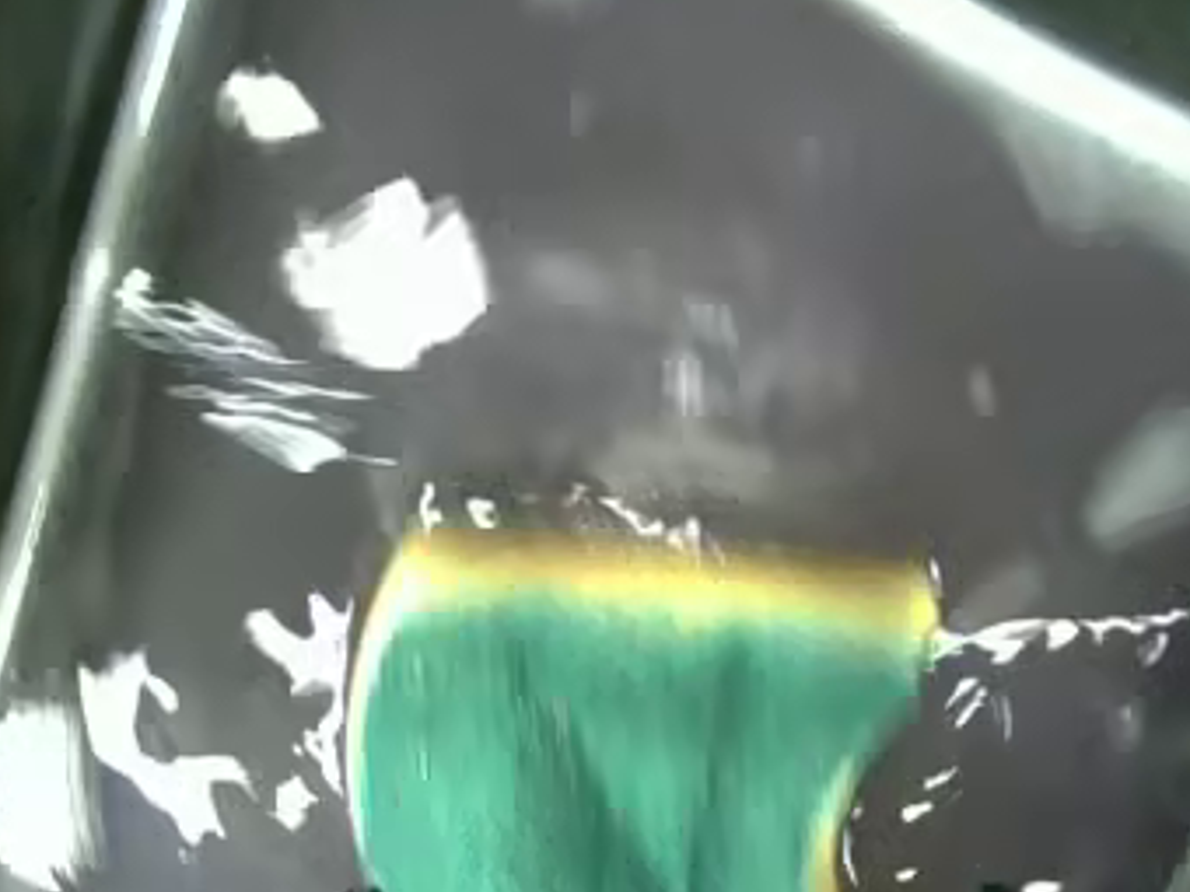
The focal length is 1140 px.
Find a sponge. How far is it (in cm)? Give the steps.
Location: (631, 827)
Edges: (355, 827), (837, 854)
Apparent size = sqrt((837 - 355)^2 + (854 - 827)^2) = 483 px
Physical size ≈ 5.9 cm
Distance = focal length * physical size / apparent size = 1140 * 5.9 / 483 = 13.9 cm
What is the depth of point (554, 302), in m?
0.136
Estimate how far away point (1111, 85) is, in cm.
13.0
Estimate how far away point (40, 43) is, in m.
0.111
